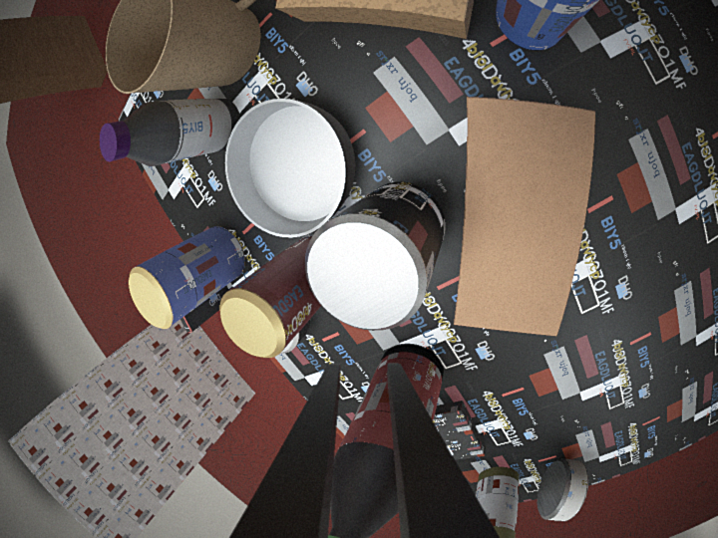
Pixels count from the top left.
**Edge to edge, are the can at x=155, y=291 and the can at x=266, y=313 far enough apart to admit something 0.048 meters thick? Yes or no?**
yes

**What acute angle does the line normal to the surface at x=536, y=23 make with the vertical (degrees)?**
90°

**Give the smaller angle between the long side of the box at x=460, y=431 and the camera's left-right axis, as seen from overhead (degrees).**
59°

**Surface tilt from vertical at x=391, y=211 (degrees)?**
0°

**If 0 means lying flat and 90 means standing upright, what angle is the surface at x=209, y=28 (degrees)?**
88°

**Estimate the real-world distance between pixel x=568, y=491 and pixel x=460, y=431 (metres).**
0.163 meters

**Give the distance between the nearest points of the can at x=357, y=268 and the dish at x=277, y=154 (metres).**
0.013 meters

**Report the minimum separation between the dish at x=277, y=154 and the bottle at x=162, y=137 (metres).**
0.014 meters

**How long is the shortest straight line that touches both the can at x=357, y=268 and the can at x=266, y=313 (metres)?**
0.013 meters

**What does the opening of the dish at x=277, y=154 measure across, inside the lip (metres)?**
0.115 meters

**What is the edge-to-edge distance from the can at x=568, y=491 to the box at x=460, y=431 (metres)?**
0.104 meters

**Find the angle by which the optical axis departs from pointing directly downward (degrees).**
32°

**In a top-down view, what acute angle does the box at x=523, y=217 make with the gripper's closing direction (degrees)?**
88°

